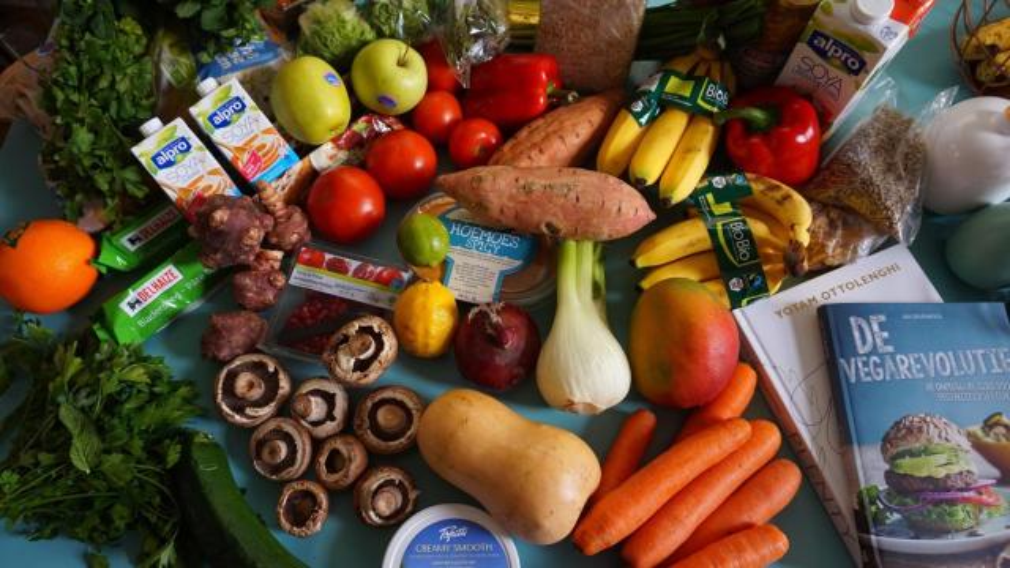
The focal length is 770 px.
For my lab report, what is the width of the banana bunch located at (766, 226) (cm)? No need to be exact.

~13 centimetres

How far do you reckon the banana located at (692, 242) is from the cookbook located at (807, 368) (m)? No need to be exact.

~0.16 metres

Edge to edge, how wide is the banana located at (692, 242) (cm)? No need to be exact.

~3 centimetres

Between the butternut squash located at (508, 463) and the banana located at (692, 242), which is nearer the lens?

The butternut squash

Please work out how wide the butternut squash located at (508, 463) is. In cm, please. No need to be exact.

~8 centimetres

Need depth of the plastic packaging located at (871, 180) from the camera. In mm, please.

~767 millimetres

